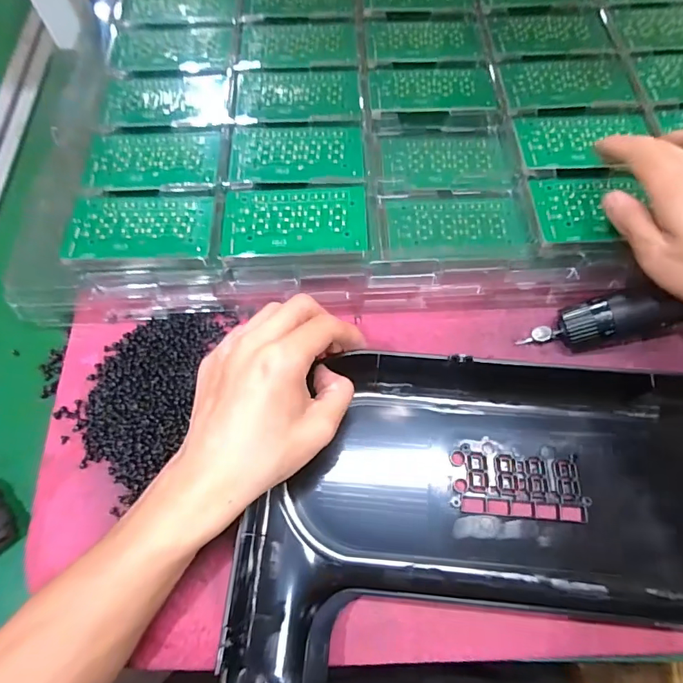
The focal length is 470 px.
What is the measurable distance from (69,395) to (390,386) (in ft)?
0.761

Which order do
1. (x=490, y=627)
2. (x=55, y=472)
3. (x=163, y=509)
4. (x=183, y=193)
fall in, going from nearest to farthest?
(x=163, y=509), (x=490, y=627), (x=55, y=472), (x=183, y=193)

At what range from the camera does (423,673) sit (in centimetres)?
45.2

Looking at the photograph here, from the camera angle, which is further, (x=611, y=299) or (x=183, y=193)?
(x=183, y=193)

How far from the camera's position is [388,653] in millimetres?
278

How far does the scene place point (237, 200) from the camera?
14.17 inches

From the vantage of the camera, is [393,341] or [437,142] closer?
[393,341]

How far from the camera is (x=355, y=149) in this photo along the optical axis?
15.04 inches

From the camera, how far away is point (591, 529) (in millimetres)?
302

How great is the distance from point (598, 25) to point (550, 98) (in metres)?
0.115

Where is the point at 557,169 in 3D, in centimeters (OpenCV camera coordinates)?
(16.8, -13.4, 36.7)

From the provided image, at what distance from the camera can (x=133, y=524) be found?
9.95 inches

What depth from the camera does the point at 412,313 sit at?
1.205 feet

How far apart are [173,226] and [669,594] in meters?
0.405

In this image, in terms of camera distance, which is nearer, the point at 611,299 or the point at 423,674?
the point at 611,299

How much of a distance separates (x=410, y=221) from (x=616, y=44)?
10.71 inches

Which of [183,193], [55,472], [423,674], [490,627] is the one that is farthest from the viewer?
[423,674]

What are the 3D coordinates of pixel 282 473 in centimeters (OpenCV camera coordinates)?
(-3.2, 7.3, 26.0)

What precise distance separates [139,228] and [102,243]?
0.091 ft

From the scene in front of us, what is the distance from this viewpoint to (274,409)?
0.811ft

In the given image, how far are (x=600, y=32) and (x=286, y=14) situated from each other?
11.56 inches

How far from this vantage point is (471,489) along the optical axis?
30.9cm

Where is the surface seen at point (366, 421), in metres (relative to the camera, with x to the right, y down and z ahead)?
(0.017, 0.055, 0.323)
